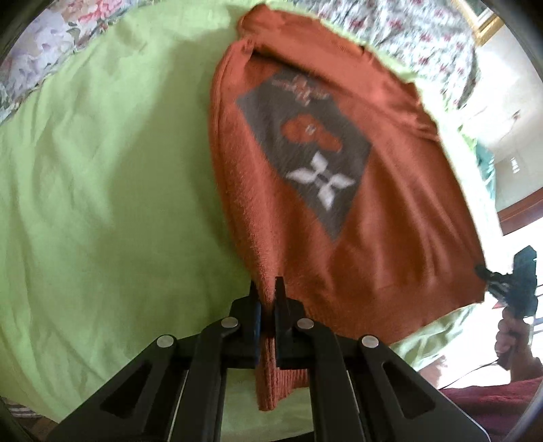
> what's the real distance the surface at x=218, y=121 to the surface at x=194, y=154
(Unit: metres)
They're about 0.037 m apart.
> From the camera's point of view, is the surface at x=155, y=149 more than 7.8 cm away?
Yes
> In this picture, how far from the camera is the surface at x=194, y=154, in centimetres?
Its depth is about 16.7 cm.
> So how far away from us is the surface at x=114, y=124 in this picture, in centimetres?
Estimated at 14.7 cm.
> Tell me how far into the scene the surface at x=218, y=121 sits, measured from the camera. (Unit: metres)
Roughly 0.150 m from the viewpoint.
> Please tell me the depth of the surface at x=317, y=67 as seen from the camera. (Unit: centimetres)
The depth is 24.8 cm.
